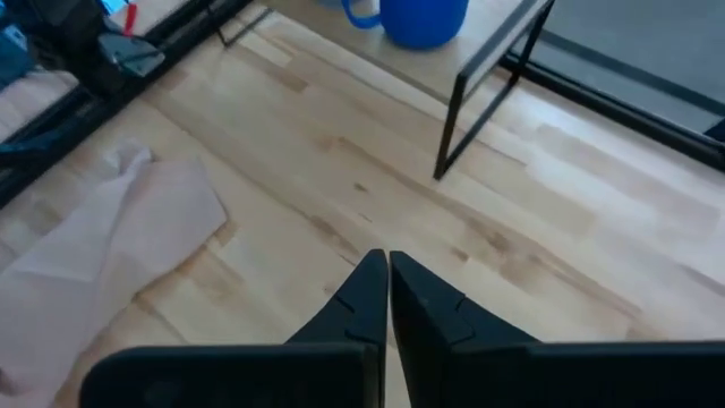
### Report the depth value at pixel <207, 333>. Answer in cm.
roughly 40.2cm

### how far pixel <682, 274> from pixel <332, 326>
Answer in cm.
roughly 49.5cm

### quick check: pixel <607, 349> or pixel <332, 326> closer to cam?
pixel <607, 349>

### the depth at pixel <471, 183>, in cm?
roughly 46.1cm

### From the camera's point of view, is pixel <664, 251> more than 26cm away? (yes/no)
yes

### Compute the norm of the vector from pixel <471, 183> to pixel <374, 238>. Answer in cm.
roughly 14.1cm

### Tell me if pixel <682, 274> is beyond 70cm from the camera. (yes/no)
no

